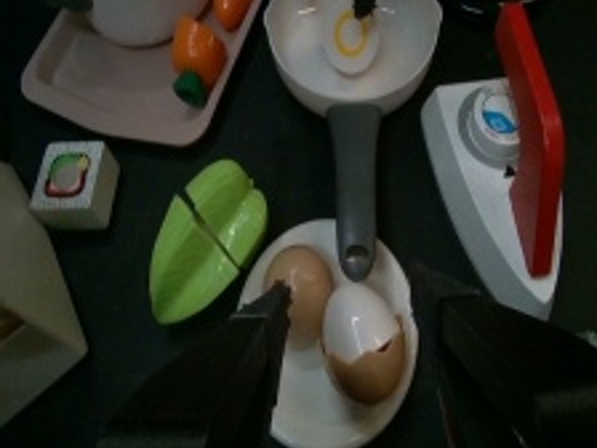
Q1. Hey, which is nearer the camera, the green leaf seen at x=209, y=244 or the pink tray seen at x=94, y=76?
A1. The green leaf is closer to the camera.

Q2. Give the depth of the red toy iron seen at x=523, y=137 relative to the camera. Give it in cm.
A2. 21.9 cm.

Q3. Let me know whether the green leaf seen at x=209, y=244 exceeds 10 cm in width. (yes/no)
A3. No.

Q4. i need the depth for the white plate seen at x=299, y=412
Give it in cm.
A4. Looks like 21.7 cm.

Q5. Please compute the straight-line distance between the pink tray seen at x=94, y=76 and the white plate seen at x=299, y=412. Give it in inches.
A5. Looks like 10.1 in.

